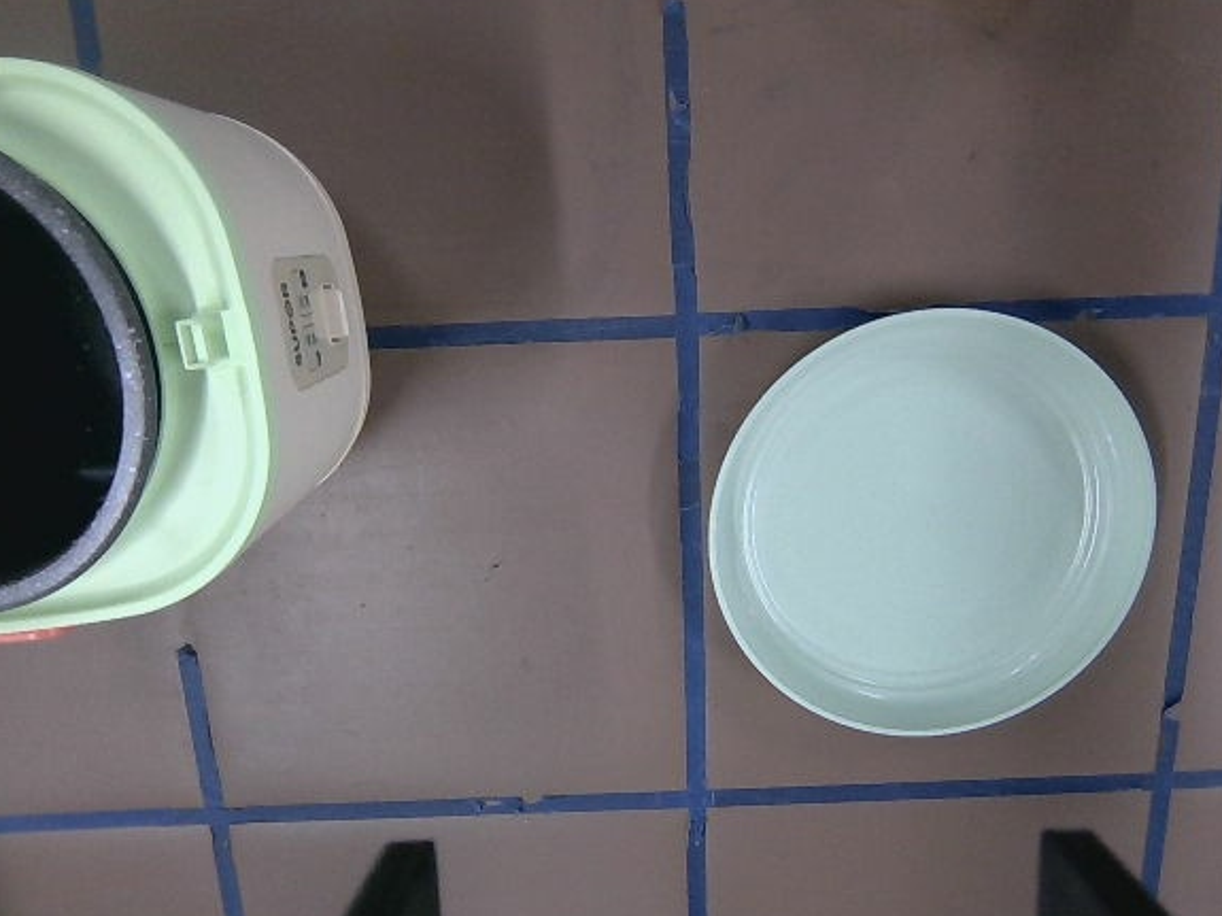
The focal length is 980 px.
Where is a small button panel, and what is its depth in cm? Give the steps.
Pixel: (311, 330)
Endpoints: (304, 257), (325, 378)
Span in the image = √((325 − 304)² + (378 − 257)²) = 123 px
Physical span ≈ 4.2 cm
Depth = focal length × physical span / span in the image = 980 × 4.2 / 123 = 33.5 cm
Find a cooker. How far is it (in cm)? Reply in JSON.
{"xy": [232, 477], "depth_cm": 29.0}
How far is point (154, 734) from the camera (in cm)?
48.8
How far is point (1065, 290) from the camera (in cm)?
43.5
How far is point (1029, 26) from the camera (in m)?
0.406
